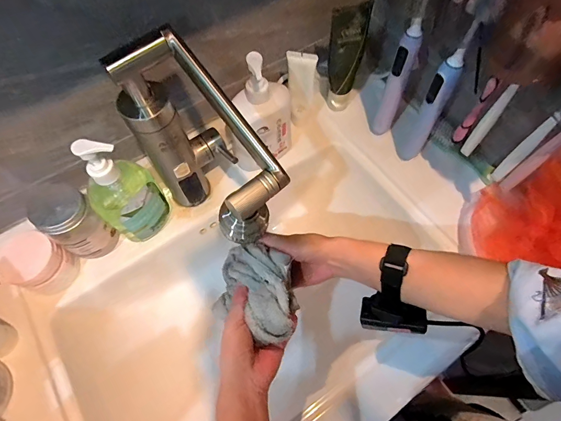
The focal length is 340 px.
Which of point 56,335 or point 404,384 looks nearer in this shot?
point 404,384

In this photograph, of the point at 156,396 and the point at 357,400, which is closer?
the point at 357,400

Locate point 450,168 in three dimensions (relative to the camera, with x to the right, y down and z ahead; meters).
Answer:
(0.273, -0.067, 0.539)

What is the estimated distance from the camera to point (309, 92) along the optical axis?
0.541 m

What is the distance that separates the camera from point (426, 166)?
550 millimetres

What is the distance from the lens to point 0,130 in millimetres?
375

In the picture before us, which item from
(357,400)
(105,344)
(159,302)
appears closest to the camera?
(357,400)

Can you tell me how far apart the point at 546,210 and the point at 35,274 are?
0.642 m

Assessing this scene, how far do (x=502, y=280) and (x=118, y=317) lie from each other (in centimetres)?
51.9

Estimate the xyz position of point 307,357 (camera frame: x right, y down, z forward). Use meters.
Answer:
(0.042, 0.230, 0.518)

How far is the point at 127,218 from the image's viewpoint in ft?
1.421

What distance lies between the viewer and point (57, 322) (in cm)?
45.8

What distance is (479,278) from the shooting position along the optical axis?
0.955 ft

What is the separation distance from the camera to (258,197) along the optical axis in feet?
1.052

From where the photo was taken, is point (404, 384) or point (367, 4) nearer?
point (404, 384)

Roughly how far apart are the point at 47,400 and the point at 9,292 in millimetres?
164

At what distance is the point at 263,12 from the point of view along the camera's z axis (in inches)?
18.86

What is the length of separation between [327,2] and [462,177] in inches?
13.48

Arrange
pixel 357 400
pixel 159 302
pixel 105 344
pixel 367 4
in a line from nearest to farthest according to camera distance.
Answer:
pixel 357 400 < pixel 367 4 < pixel 105 344 < pixel 159 302

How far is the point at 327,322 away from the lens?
546 mm

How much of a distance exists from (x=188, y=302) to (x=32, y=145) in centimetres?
33.1

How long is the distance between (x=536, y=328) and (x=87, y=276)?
53.2 cm

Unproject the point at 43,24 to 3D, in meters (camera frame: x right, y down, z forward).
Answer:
(-0.229, -0.178, 0.330)
